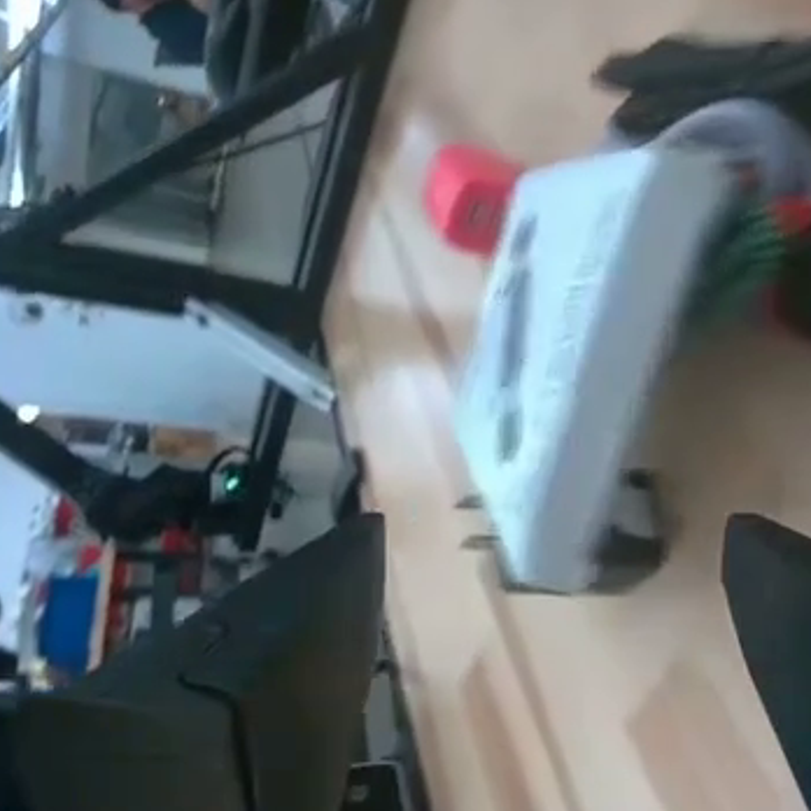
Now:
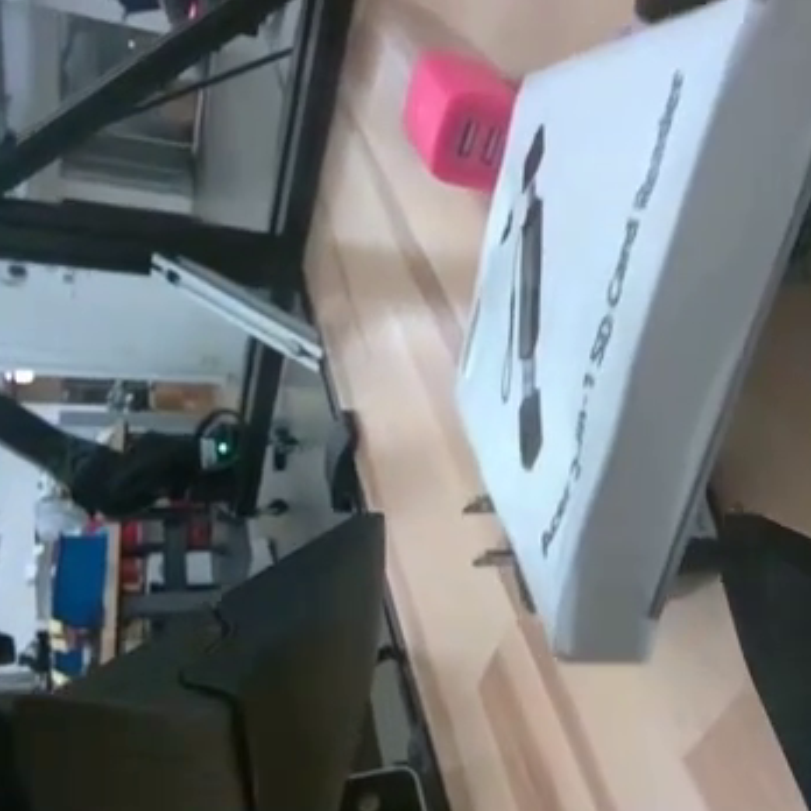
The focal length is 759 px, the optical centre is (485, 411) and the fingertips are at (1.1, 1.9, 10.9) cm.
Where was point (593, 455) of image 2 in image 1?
[549, 444]
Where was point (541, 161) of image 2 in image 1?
[532, 242]
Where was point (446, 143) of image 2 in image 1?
[457, 220]
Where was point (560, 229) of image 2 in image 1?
[537, 289]
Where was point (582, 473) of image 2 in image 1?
[542, 457]
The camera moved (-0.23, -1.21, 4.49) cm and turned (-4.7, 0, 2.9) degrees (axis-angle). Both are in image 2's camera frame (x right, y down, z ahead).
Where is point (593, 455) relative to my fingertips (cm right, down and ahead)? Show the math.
In image 1: (549, 444)
Lens distortion: small
Without the rotation = (549, 444) rotated by (4.7, 0, -2.9) degrees = (549, 378)
Shift in y = 378 - 455 = -77 px
Pixels from centre = 378 - 411 = -33 px
Depth = (focal length * move down - pixels from centre * move ahead) / shift = (759 * (-1.21) - (-33) * 4.49) / (-77) = (-918.39 - (-148.17)) / (-77) = -770.22 / (-77) = 10.0 cm
Right of the camera = (x - centre x) * depth / focal length = (593 - 485) * 10.0 / 759 = 1.4 cm
Down from the camera = (y - centre y) * depth / focal length = (455 - 411) * 10.0 / 759 = 0.6 cm
From the fingertips = (right, down, depth) - fingertips = (1.4, 0.6, 10.0) - (1.1, 1.9, 10.9) = (0.3, -1.3, -0.9) cm
Would the fingertips close on that exact spot? maybe
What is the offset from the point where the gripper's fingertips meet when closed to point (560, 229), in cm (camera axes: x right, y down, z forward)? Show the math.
In image 1: (537, 289)
Lens distortion: small
Without the rotation = (537, 289) rotated by (4.7, 0, -2.9) degrees = (530, 222)
Shift in x = 530 - 560 = -30 px
Pixels from centre = 530 - 485 = 45 px
Depth = (focal length * move right - pixels from centre * move ahead) / shift = (759 * (-0.23) - 45 * 4.49) / (-30) = (-174.57 - 202.05) / (-30) = -376.62 / (-30) = 12.6 cm
Right of the camera = (x - centre x) * depth / focal length = (560 - 485) * 12.6 / 759 = 1.2 cm
Down from the camera = (y - centre y) * depth / focal length = (229 - 411) * 12.6 / 759 = -3.0 cm
From the fingertips = (right, down, depth) - fingertips = (1.2, -3.0, 12.6) - (1.1, 1.9, 10.9) = (0.1, -4.9, 1.7) cm
Would the fingertips close on that exact spot? no
